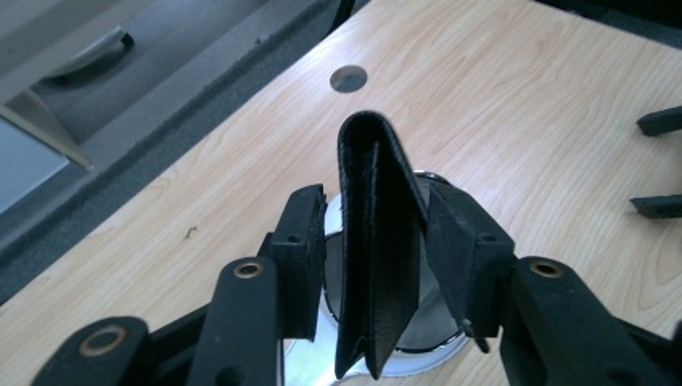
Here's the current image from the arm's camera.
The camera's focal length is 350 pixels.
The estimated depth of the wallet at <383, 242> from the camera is 4.2 inches.
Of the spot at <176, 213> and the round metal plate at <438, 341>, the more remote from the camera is the spot at <176, 213>.
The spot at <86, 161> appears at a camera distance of 47.2 inches.
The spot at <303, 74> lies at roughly 18.4 inches from the camera.
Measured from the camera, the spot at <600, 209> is 12.6 inches away.
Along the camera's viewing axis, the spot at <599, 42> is 16.2 inches out.
